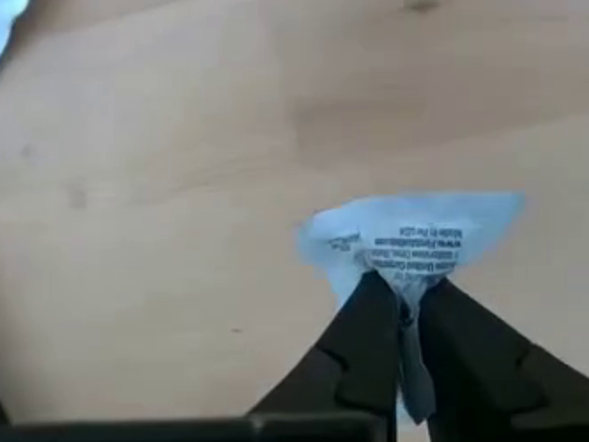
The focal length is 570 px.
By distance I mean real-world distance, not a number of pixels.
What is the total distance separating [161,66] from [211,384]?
9.0 centimetres

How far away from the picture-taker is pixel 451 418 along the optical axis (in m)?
0.076

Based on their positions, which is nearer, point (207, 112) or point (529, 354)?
point (529, 354)

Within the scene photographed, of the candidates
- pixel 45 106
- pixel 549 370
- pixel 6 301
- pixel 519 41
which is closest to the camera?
pixel 549 370

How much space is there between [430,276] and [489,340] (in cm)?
2.6

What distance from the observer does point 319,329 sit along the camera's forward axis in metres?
0.158

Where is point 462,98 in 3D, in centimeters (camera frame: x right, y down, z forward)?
(3.9, -2.9, 12.9)

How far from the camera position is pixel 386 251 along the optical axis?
0.332ft

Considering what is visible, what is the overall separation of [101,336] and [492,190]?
11.4 cm

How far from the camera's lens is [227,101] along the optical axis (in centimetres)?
13.7

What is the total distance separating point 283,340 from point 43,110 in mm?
85

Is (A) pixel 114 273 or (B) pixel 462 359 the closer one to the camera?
(B) pixel 462 359

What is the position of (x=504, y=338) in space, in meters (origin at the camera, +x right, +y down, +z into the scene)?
(0.028, 0.016, 0.075)

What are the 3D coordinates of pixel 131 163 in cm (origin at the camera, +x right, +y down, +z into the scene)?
(-4.0, -1.4, 14.6)

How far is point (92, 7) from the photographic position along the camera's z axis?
0.132m

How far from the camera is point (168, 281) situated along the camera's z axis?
158 mm

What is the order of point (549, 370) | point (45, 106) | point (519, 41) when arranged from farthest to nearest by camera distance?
1. point (45, 106)
2. point (519, 41)
3. point (549, 370)

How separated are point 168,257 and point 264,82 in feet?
0.176

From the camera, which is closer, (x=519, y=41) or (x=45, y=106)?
(x=519, y=41)

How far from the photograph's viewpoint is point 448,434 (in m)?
0.079

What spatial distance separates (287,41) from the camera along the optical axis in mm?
129

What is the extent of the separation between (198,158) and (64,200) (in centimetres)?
3.8

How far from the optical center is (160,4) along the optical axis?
0.130 meters
